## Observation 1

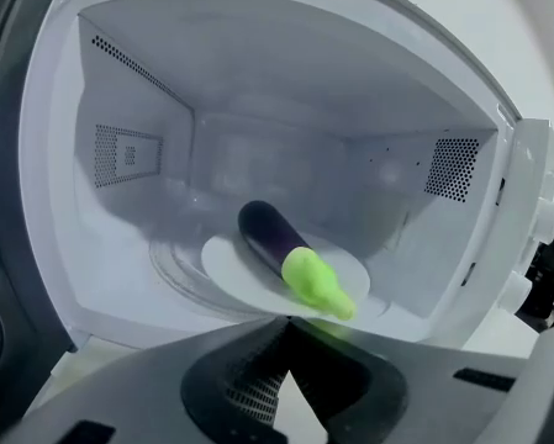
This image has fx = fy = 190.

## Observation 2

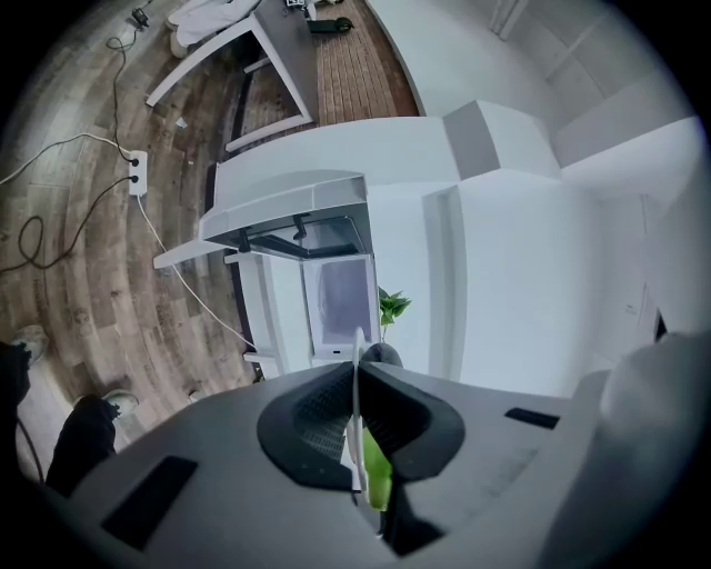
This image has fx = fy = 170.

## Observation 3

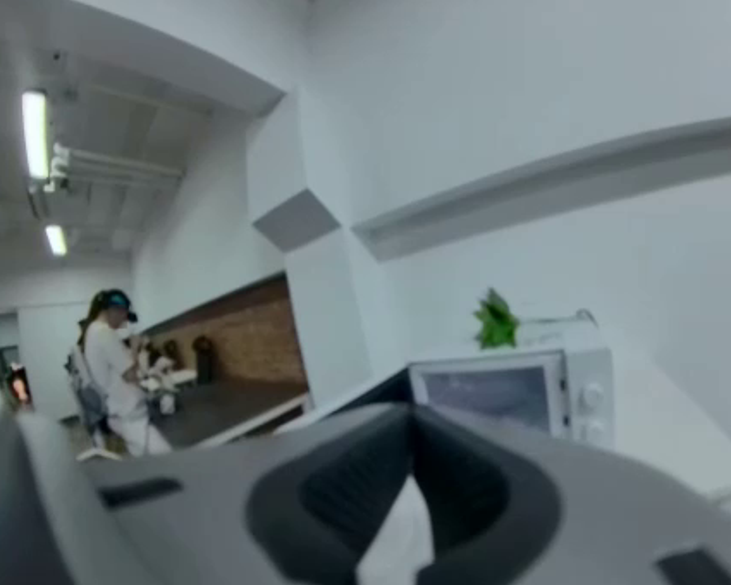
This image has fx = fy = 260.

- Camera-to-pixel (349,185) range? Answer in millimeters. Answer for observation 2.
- Seen from the camera, pixel (349,185) lies at a depth of 152 millimeters.
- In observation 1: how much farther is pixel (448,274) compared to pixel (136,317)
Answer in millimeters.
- Along the optical axis, pixel (448,274) lies beyond pixel (136,317) by 21 millimeters.
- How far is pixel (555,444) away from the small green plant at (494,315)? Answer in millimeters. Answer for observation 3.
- A string stretched from pixel (555,444) to the small green plant at (494,315) would measure 513 millimeters.
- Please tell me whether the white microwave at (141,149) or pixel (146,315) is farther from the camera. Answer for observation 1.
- Looking at the white microwave at (141,149) and pixel (146,315), the one further back is the white microwave at (141,149).
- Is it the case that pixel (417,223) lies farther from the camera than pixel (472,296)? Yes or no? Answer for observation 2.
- yes
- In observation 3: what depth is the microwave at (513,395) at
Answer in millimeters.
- Relative to the camera, the microwave at (513,395) sits at a depth of 452 millimeters.
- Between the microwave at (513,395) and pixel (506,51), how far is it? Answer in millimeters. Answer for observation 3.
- The straight-line distance between pixel (506,51) and the microwave at (513,395) is 1069 millimeters.
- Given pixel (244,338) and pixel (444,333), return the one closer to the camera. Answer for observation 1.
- Measured from the camera, the closer of pixel (244,338) and pixel (444,333) is pixel (244,338).
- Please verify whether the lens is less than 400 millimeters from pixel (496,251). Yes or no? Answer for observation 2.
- no
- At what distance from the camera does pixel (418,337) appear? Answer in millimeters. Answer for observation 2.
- Measured from the camera, pixel (418,337) is 988 millimeters away.
